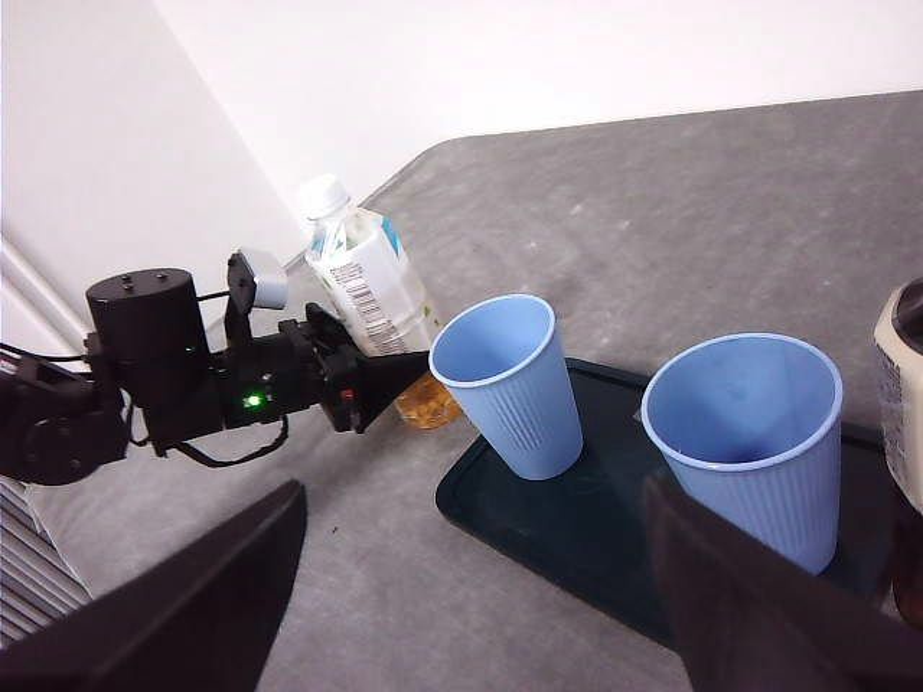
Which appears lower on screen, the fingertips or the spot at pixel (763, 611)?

The spot at pixel (763, 611).

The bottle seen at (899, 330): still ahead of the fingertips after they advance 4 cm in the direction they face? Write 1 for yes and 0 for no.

1

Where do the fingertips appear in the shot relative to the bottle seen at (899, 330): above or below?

Below.

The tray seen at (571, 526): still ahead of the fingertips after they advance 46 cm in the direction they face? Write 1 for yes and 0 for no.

0

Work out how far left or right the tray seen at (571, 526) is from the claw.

2.3 in right.

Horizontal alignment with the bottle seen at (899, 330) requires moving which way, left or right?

Right.

